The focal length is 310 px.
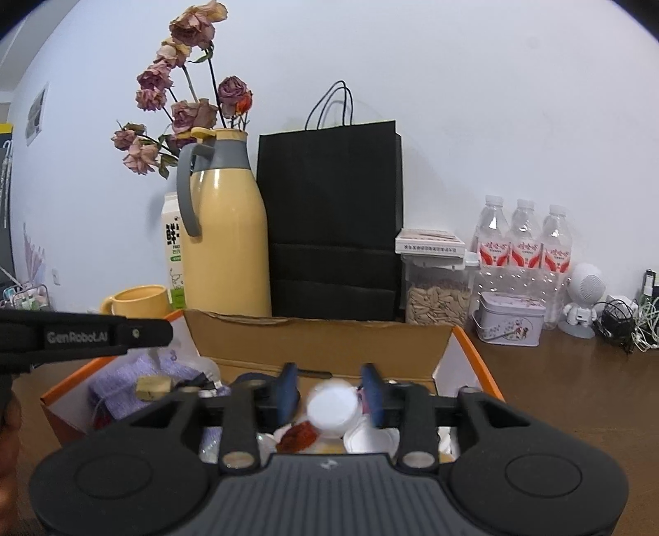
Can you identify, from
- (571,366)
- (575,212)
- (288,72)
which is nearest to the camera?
(571,366)

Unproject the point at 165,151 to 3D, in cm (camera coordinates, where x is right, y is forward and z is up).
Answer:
(-33.9, 51.4, 30.0)

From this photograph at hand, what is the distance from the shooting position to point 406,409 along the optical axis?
0.269 feet

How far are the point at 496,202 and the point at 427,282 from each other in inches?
7.81

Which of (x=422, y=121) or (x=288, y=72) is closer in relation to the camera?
(x=422, y=121)

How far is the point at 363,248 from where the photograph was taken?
1.531ft

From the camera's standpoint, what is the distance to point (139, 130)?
0.503 m

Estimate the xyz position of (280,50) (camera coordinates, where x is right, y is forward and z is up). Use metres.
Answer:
(-0.110, 0.506, 0.542)

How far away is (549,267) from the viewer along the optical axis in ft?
1.397

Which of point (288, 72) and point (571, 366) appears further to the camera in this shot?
point (288, 72)

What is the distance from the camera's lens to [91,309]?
1001 mm

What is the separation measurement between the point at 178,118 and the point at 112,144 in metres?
0.633

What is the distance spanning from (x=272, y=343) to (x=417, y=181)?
390 mm

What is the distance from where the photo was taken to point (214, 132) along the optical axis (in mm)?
363

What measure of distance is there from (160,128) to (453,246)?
797mm

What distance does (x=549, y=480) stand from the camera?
0.041 meters

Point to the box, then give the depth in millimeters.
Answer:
[316,342], 334 millimeters

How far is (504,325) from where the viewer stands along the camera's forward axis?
1.318 ft
